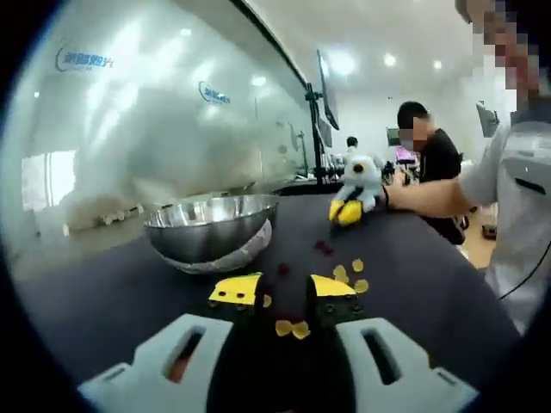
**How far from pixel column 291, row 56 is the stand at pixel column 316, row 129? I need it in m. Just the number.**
1.540

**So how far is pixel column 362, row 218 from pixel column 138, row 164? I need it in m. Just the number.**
0.688

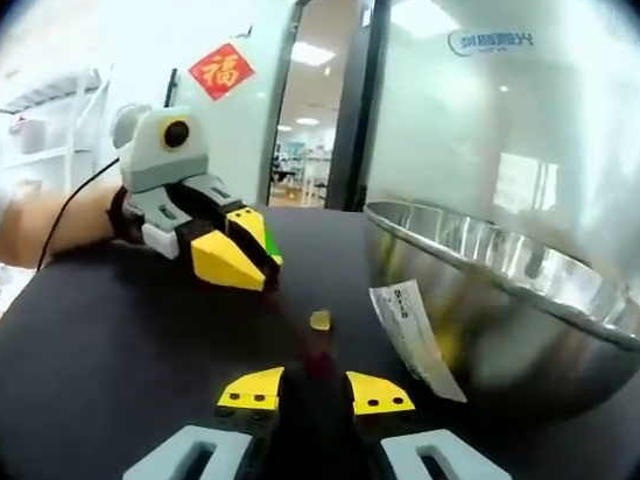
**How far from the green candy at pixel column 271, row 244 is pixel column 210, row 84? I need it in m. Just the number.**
1.674

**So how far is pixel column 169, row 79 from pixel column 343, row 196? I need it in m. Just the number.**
1.447

